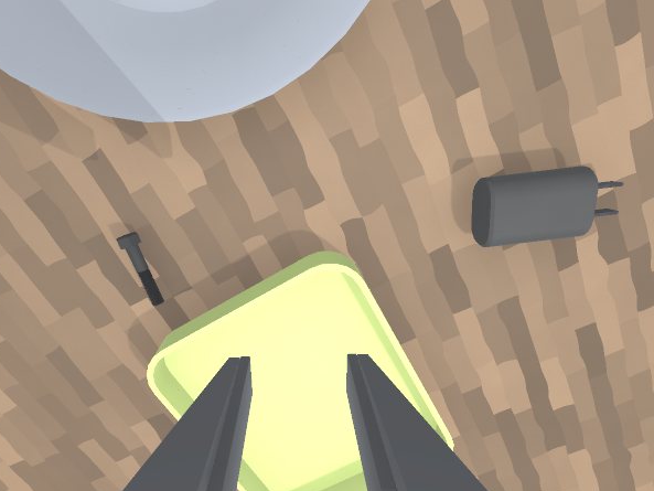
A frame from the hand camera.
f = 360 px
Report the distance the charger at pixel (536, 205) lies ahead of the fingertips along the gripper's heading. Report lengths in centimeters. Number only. 7.3
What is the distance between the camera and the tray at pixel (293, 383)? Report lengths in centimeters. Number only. 20.1
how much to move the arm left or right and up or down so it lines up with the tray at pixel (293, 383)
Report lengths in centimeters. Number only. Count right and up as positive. -0.2, -6.9
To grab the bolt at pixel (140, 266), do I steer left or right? left
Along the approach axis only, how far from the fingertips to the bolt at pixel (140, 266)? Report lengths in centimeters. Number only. 8.3
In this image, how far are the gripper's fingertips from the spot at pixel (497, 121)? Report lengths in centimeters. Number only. 14.5
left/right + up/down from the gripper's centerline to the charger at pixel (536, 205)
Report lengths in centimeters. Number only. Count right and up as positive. 10.3, 3.2
